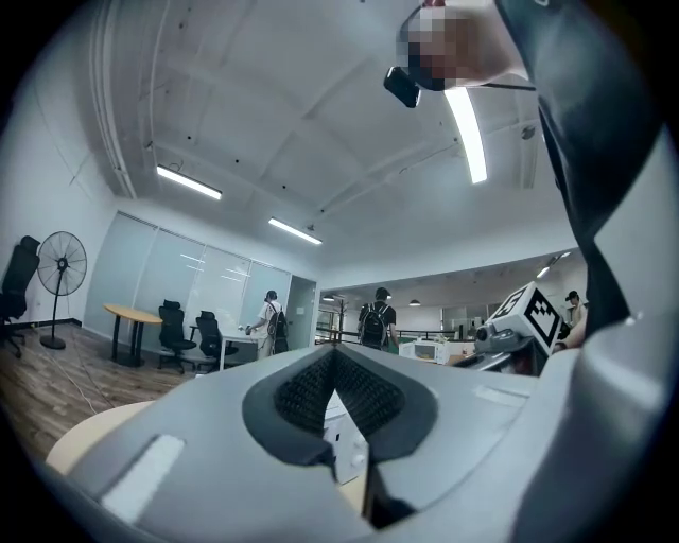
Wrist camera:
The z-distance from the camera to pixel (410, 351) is 1.9 m.
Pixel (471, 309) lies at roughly 6.7 m from the camera.
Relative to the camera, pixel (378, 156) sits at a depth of 2.3 m.
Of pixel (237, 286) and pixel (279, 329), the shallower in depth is pixel (279, 329).
